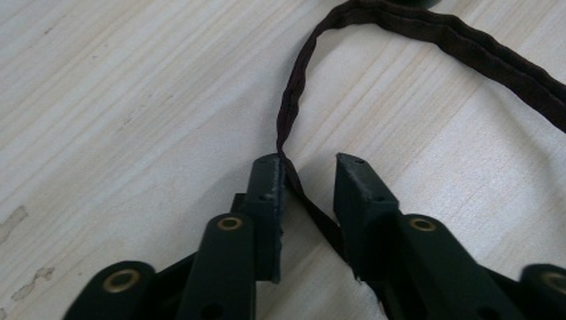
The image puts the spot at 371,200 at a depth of 7.0 centimeters.
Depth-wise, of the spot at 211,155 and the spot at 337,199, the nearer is the spot at 337,199.
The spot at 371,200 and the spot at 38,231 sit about 12.9 centimeters from each other.
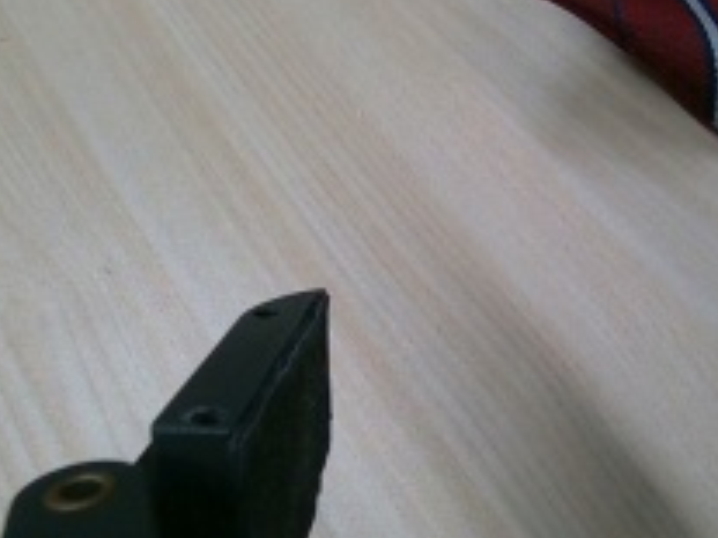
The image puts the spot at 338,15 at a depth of 18.9 centimeters.
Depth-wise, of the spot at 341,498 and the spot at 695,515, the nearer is the spot at 695,515.
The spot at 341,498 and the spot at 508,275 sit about 5.5 centimeters from each other.
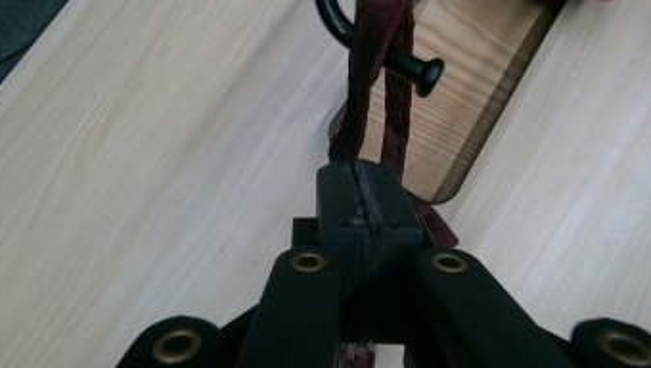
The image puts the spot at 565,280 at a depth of 29.3 centimeters.
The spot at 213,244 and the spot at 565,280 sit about 25.4 centimeters from each other.
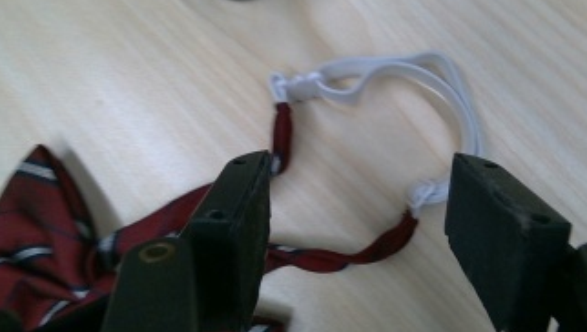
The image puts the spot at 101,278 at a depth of 15.4 centimeters.
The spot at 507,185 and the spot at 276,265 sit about 9.5 centimeters from each other.
